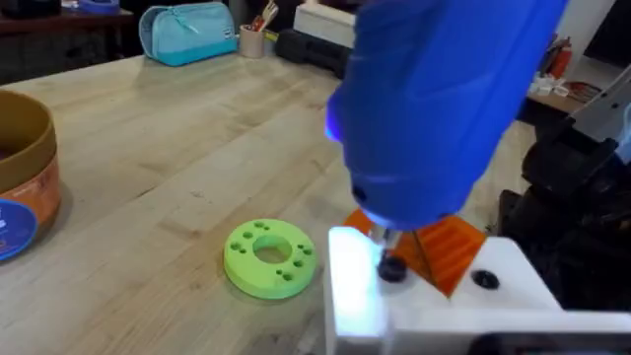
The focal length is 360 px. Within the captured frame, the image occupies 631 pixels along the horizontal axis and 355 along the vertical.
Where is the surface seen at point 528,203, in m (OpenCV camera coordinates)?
(0.244, 0.025, 0.405)

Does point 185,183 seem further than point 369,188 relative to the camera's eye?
Yes

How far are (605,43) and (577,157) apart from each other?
4.987 ft

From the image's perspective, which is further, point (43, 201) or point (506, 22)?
point (43, 201)

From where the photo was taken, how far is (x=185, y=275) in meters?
0.318

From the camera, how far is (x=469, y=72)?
0.099 metres

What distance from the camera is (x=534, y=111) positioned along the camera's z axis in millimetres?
1255

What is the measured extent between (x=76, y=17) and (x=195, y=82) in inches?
39.88

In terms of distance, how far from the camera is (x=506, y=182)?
0.584m

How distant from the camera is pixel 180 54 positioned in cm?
69.1

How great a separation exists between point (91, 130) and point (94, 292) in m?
0.258

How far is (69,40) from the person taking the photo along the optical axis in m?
2.121

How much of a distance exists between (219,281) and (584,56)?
1854 mm

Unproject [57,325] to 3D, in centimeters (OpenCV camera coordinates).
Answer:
(-18.6, 10.6, 26.2)

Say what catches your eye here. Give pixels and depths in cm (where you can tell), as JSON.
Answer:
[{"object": "black screw", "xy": [391, 268]}, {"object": "teal pouch", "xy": [187, 29], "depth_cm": 69.3}, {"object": "orange bucket", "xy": [20, 182], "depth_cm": 27.0}, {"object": "vegetable", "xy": [270, 258], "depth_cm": 34.5}]

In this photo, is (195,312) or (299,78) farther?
(299,78)

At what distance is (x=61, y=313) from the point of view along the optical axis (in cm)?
26.9

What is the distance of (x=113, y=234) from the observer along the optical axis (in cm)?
33.8
